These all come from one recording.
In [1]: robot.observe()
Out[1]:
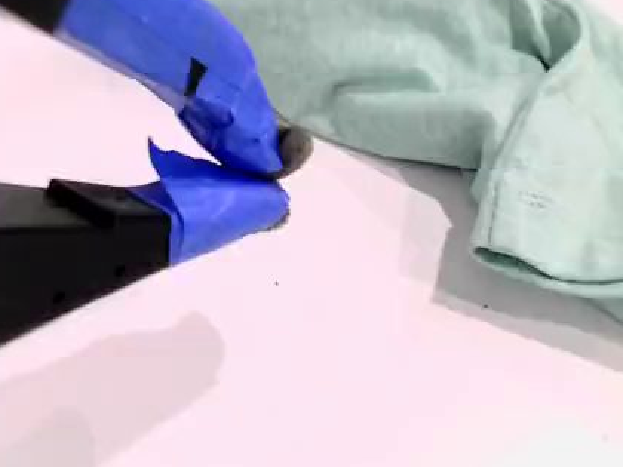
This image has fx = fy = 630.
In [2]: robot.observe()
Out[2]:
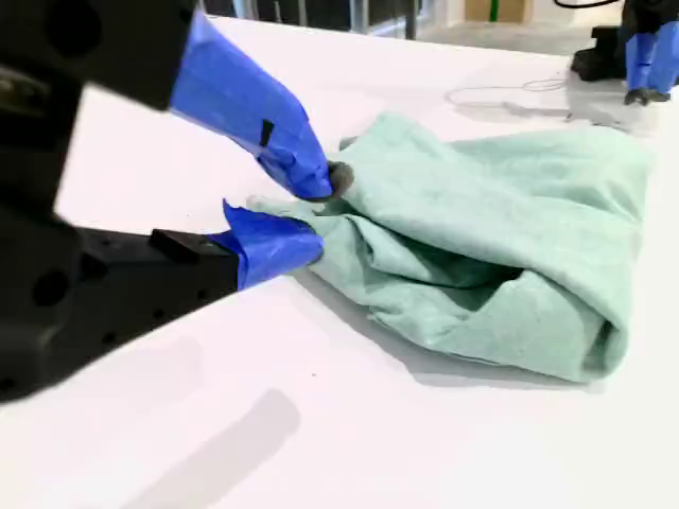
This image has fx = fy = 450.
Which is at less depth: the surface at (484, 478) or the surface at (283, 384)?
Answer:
surface at (484, 478)
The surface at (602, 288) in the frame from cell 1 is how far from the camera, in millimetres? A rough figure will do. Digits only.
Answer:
153
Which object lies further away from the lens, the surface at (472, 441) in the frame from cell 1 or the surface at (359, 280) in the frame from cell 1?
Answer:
surface at (359, 280) in the frame from cell 1
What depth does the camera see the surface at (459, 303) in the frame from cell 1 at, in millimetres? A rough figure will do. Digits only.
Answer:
171
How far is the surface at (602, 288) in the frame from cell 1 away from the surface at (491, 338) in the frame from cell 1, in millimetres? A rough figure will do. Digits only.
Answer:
31
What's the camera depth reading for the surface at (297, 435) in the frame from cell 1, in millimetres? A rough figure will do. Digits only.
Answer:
147
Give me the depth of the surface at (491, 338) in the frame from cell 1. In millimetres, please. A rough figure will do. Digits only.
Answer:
165
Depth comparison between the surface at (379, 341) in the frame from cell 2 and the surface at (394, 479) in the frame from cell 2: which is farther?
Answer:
surface at (379, 341) in the frame from cell 2
